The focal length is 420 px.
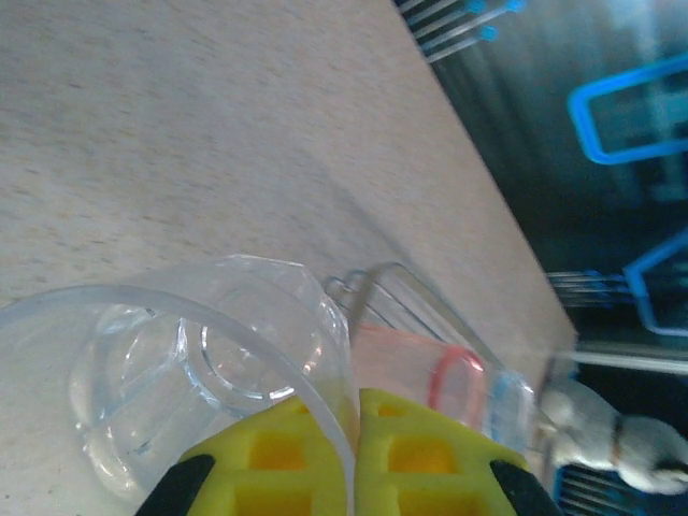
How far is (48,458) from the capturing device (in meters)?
0.239

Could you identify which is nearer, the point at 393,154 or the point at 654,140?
the point at 393,154

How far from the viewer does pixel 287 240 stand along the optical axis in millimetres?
373

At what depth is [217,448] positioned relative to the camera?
0.064 metres

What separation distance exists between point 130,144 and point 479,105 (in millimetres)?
471

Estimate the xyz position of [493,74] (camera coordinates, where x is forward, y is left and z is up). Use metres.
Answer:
(0.539, -0.194, 0.237)

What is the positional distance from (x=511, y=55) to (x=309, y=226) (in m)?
0.345

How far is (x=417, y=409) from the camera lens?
0.256 feet

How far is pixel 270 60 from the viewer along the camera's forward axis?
36.9 centimetres

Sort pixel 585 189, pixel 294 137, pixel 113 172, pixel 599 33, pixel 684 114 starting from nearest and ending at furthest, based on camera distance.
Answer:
pixel 113 172, pixel 294 137, pixel 599 33, pixel 684 114, pixel 585 189

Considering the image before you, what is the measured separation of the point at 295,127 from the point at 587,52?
35.5 cm

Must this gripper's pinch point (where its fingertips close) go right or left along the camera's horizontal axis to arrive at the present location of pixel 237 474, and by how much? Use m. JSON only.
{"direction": "left", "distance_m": 0.016}

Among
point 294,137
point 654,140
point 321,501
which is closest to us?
point 321,501

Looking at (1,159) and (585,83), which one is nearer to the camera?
(1,159)

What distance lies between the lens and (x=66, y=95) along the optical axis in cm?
25.5

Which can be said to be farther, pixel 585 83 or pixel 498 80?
pixel 498 80

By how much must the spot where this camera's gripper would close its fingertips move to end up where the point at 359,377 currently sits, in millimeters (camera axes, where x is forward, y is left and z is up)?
(181, -9, -45)

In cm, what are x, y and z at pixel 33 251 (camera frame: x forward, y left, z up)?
(23.9, 17.9, 0.4)

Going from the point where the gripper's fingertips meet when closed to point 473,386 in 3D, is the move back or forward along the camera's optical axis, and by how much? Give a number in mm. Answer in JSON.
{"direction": "forward", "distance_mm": 171}

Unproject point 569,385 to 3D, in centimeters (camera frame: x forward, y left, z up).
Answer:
(76.2, -41.4, -23.5)

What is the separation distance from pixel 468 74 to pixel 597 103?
163 mm

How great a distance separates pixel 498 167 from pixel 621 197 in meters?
0.183

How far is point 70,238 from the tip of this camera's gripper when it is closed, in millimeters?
236

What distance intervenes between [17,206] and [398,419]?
260mm

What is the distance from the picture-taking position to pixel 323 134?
0.411 meters

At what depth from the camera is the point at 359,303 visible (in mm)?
277

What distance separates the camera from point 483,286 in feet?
2.093
